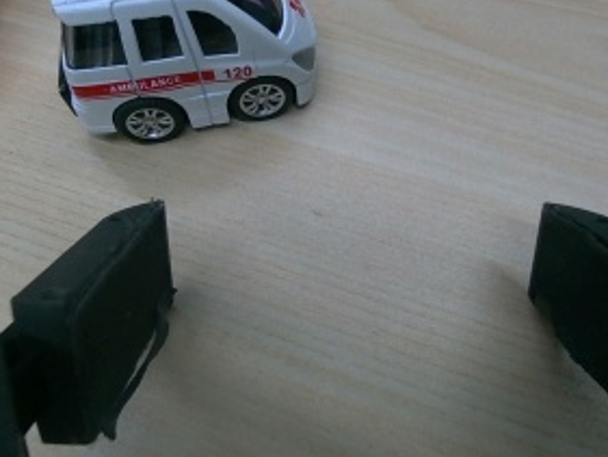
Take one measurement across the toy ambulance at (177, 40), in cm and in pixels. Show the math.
Physical span ≈ 5.6 cm
Opposite edges: (63, 40), (314, 40)
Span in the image = 314 − 63 = 251 px
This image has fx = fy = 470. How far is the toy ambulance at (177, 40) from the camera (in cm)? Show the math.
Distance = focal length × physical span / span in the image = 470 × 5.6 / 251 = 10.5 cm
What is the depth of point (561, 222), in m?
0.08
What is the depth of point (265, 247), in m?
0.11
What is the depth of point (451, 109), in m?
0.13
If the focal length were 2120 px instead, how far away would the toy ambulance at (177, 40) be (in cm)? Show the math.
Distance = focal length × physical span / span in the image = 2120 × 5.6 / 251 = 47.3 cm
